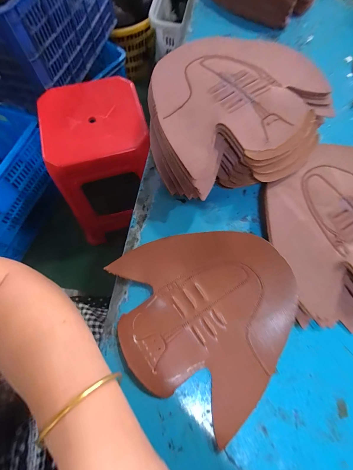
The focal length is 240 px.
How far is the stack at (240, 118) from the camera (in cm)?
28.2
